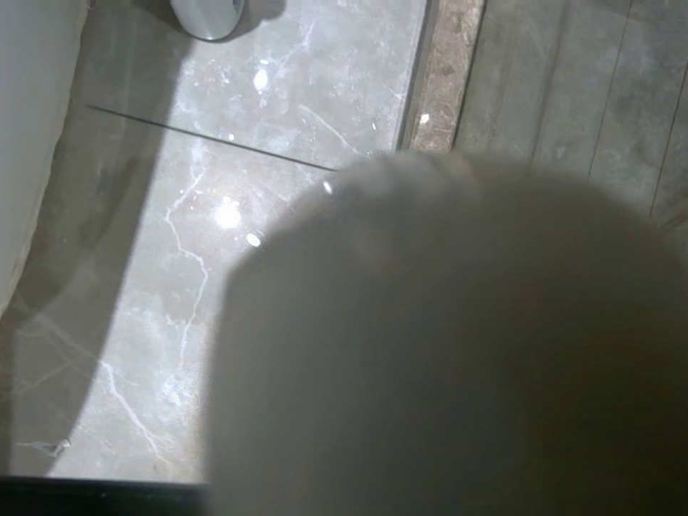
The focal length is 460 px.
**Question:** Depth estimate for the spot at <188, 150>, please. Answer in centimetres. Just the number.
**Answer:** 45.8

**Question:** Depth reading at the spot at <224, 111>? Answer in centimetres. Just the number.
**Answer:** 46.1

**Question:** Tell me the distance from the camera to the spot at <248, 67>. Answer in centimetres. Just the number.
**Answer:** 46.0

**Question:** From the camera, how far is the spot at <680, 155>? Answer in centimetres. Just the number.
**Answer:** 50.2

